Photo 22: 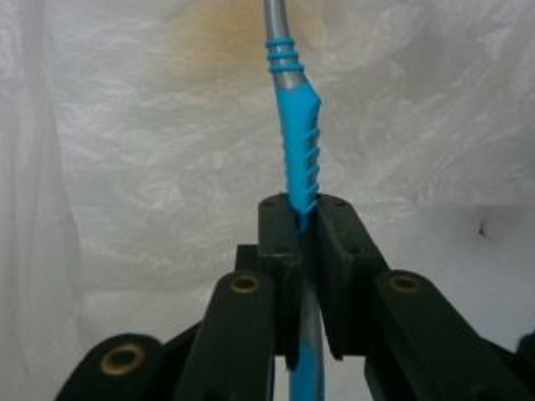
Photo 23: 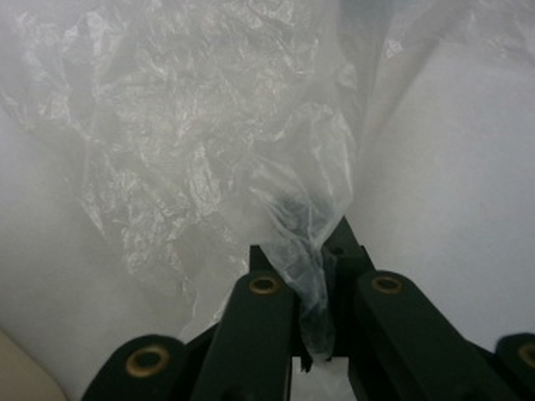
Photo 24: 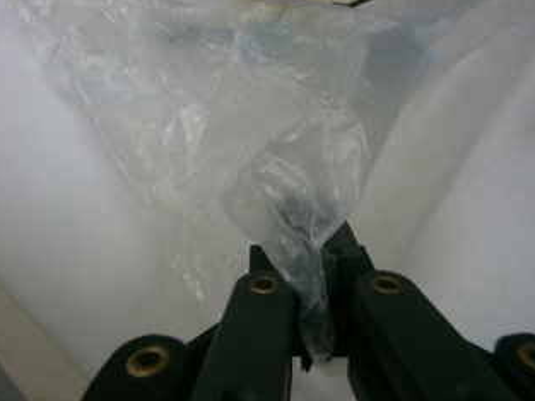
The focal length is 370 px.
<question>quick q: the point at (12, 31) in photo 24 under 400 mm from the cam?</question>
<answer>Yes</answer>
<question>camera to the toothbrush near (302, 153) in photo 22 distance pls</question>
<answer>88 mm</answer>
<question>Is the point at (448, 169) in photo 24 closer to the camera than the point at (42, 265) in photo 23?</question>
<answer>No</answer>
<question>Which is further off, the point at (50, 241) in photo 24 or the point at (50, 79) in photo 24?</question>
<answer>The point at (50, 79) in photo 24</answer>
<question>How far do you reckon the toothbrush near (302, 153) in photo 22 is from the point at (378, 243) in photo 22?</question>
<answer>136 mm</answer>
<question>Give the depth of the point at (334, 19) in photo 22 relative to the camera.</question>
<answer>260 mm</answer>
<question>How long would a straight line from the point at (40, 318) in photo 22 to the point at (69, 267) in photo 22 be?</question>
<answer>28 mm</answer>
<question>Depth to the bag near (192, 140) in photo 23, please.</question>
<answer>144 mm</answer>
